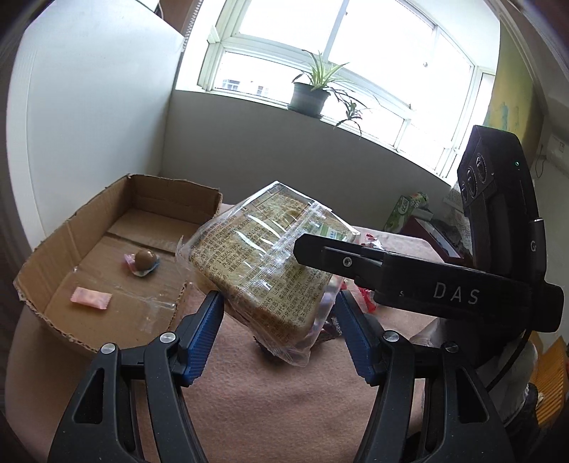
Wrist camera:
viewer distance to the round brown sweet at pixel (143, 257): 21.4 cm
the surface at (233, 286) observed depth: 10.3 cm
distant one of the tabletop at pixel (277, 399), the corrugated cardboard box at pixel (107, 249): The corrugated cardboard box
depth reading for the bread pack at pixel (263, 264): 11.6 cm
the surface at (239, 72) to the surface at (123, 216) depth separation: 87.4 cm
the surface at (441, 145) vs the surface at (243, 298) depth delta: 154.9 cm
